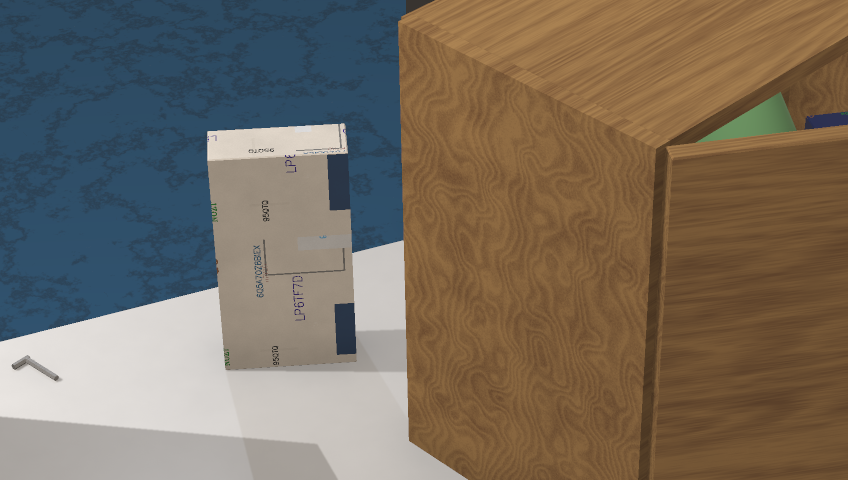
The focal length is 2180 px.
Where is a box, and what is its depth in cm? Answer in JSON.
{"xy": [283, 245], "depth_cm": 151.4}
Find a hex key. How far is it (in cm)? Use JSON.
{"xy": [35, 366], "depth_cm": 157.5}
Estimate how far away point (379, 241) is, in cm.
315.7
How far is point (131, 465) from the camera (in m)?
1.489
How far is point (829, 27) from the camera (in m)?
1.303
